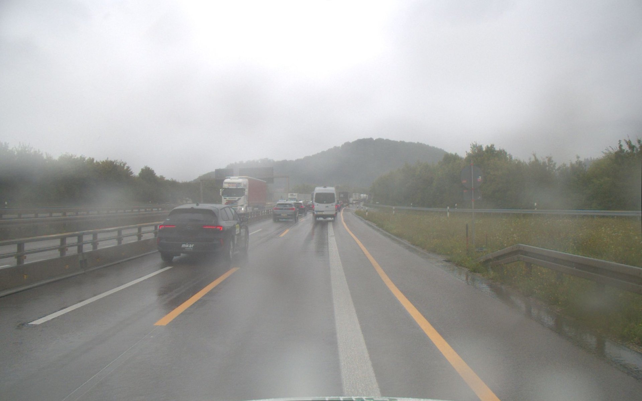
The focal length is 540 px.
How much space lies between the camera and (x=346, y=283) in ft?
34.3

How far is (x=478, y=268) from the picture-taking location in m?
12.8

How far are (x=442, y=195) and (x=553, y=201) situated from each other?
2888 cm

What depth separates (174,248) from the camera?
12.7 metres

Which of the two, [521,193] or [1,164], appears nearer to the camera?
[521,193]

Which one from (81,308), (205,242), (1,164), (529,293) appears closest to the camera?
(81,308)

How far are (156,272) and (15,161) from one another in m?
63.7

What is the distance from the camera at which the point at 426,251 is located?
1845cm

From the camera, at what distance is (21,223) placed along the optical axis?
22314 mm

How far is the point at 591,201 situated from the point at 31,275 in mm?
45490

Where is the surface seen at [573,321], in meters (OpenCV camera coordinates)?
(3.47, 1.66, 7.58)

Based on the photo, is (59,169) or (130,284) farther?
(59,169)

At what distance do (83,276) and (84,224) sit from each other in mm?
19304

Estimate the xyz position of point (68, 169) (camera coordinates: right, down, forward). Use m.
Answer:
(-37.15, -3.79, 77.64)

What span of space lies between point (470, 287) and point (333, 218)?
102 ft

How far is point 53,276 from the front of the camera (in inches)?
400

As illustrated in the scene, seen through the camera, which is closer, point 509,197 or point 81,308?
point 81,308

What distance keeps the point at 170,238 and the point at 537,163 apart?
48179 mm

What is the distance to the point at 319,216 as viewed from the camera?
41700mm

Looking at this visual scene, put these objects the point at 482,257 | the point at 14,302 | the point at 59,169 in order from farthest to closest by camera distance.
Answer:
the point at 59,169 → the point at 482,257 → the point at 14,302

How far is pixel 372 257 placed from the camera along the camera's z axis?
15.5 m

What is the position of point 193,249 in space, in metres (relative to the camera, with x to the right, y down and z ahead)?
(-3.10, 1.17, 12.58)

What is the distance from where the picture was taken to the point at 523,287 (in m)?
9.74
